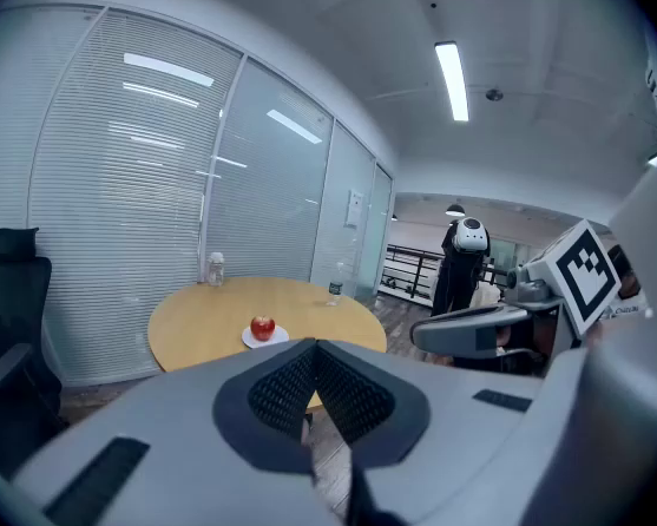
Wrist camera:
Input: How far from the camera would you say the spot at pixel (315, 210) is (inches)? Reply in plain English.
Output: Looking through the camera, the spot at pixel (315, 210) is about 66.4 inches away.
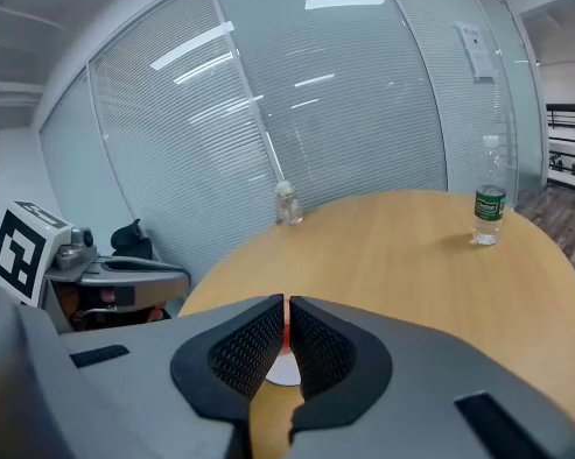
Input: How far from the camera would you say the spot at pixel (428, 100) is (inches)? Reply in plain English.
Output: Looking through the camera, the spot at pixel (428, 100) is about 27.6 inches away.
